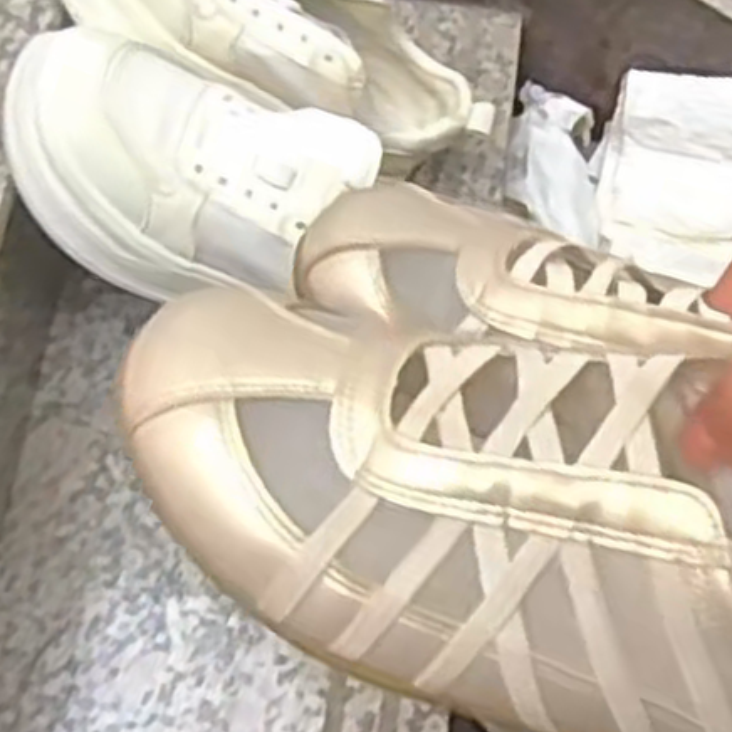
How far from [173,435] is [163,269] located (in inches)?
12.22

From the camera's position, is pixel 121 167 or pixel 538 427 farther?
pixel 121 167

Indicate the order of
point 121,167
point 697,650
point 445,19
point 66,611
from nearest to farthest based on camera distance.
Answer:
point 697,650
point 121,167
point 66,611
point 445,19

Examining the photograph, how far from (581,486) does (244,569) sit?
0.090 metres

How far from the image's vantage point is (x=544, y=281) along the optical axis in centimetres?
36.4

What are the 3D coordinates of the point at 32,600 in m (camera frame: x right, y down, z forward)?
(-0.184, 0.129, 0.697)

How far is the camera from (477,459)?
309 mm

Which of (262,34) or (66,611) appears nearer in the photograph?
(262,34)

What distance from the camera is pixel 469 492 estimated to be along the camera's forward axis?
1.012 ft

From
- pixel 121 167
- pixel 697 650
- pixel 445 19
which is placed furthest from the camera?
pixel 445 19

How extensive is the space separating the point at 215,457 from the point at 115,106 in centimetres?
30.7

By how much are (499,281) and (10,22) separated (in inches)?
14.56

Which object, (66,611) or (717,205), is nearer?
(66,611)

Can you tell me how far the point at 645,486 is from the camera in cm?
30.0

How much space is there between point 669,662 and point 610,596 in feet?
0.074

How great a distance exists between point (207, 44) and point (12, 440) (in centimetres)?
25.5

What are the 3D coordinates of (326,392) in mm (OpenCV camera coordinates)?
(-10, 7, 324)

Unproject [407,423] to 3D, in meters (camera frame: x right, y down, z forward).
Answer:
(0.011, 0.015, 0.314)

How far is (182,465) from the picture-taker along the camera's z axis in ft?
1.056

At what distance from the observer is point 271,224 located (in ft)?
1.983

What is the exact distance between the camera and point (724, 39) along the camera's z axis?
809 mm

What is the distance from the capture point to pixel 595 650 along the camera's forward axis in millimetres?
308

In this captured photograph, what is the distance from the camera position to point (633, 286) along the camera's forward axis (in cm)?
35.2
